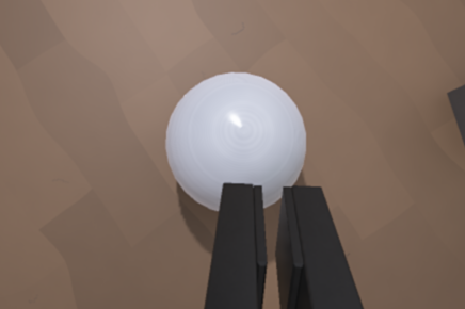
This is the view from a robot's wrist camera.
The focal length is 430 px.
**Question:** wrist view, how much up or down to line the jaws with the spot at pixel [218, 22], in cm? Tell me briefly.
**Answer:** Approximately 0.6 centimetres up.

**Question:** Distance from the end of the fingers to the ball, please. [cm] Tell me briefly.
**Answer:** Distance is 4.9 centimetres.

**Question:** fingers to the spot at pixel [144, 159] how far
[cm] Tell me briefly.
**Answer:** About 10.9 centimetres from the spot at pixel [144, 159].

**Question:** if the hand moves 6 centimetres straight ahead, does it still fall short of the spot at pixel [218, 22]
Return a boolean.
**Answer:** true

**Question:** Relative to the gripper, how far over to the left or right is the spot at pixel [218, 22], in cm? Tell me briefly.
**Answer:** That's 1.8 centimetres left.

